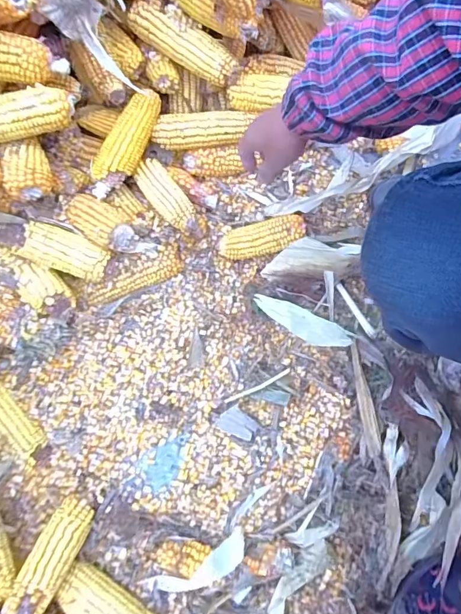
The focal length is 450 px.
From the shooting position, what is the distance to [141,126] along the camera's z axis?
59.1cm

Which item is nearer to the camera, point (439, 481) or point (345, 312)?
point (439, 481)

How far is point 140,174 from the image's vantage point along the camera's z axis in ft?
2.056

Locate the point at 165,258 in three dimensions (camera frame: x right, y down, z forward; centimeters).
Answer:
(-8.5, -7.4, 64.6)

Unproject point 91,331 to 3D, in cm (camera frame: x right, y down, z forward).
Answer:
(-18.4, 2.5, 66.6)

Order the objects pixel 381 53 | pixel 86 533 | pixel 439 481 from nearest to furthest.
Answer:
pixel 381 53 → pixel 439 481 → pixel 86 533

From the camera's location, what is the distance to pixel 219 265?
67.1cm

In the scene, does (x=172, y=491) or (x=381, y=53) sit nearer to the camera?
(x=381, y=53)

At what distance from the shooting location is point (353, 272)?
2.022 feet

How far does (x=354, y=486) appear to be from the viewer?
571 millimetres

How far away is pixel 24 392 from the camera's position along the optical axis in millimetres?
666

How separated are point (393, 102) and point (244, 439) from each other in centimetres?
47.0

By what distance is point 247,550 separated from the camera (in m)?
0.612

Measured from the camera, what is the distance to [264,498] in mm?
631

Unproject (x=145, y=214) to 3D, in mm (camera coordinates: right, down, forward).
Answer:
(-113, -134, 634)

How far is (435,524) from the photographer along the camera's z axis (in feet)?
1.819

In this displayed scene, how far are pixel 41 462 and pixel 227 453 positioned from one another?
0.759 feet

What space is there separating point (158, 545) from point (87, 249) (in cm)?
38.3

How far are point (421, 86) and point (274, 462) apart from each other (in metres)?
0.497

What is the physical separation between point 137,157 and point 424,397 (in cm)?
48.5

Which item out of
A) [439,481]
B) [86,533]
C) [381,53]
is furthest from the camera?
[86,533]

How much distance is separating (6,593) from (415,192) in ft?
1.954

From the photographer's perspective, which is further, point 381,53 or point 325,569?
point 325,569
